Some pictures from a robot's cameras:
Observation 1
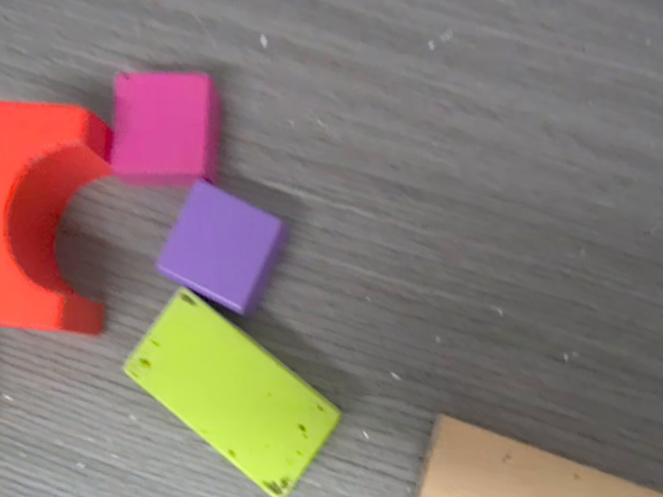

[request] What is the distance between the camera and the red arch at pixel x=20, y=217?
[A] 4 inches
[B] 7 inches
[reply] [B]
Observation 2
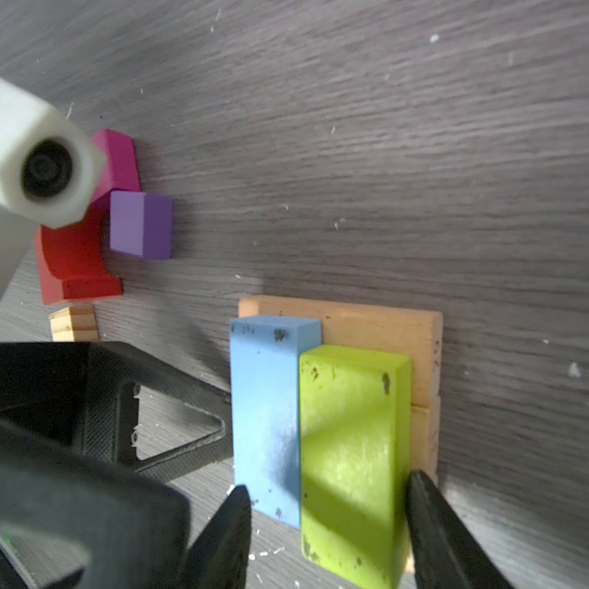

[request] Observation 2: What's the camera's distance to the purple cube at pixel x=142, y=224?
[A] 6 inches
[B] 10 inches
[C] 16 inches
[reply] [A]
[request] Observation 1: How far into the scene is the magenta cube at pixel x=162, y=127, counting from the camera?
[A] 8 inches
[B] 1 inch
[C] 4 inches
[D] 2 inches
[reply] [A]
